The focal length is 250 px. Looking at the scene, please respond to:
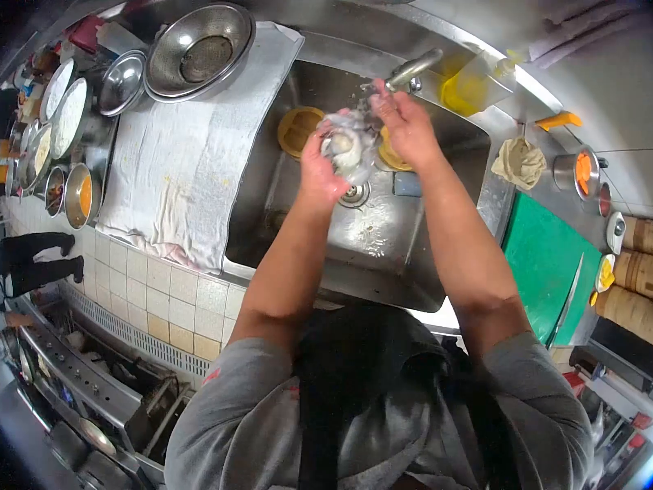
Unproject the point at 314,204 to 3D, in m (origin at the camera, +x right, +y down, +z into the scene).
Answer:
(-0.019, -0.062, 0.384)

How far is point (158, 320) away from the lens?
1.392 meters

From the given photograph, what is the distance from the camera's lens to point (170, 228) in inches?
18.93

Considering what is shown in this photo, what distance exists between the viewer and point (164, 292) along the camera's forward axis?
1358 millimetres

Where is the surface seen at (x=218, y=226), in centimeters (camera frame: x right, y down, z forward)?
(-22.4, -3.9, 48.8)

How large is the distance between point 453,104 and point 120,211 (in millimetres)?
791

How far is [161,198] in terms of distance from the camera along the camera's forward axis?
1.539ft

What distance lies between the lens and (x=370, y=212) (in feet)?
2.595

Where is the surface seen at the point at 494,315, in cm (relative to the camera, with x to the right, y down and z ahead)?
(20.4, 8.7, 25.0)

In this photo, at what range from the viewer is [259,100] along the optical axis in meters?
0.433

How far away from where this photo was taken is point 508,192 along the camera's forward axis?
1.581 ft

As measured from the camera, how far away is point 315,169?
1.235 ft

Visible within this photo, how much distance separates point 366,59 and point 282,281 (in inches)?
18.90

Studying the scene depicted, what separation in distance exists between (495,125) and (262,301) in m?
0.628

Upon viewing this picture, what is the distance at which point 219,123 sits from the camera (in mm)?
441
